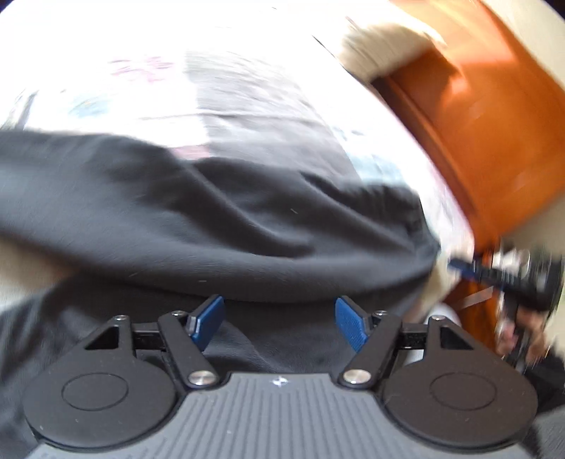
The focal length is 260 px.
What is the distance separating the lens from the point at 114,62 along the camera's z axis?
0.253 m

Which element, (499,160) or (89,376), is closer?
(89,376)

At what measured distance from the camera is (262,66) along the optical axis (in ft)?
1.426

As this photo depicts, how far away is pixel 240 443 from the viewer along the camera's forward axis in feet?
0.126

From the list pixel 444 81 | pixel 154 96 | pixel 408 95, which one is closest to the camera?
pixel 154 96

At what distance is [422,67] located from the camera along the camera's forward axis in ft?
2.471

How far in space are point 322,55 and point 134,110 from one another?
0.706m

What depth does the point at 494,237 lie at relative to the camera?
0.690 m

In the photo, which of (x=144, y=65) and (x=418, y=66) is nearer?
(x=144, y=65)

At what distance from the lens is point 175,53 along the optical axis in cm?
32.8

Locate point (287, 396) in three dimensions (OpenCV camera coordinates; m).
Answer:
(0.002, 0.036, 0.053)

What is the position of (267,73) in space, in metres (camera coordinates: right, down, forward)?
(-0.024, -0.309, 0.425)

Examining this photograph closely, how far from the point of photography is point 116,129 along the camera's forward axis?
0.218 meters

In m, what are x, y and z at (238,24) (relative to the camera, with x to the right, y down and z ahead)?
(-0.108, -0.550, 0.504)

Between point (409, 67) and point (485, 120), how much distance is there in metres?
0.366

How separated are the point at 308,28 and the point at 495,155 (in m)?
0.903

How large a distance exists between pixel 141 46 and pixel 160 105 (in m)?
0.173

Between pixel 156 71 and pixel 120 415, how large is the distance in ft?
1.305

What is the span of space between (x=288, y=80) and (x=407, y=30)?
0.633 meters

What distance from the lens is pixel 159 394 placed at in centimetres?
4.9

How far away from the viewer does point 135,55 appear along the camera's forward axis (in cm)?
27.9

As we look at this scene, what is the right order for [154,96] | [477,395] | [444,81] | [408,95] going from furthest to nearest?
[408,95], [444,81], [154,96], [477,395]
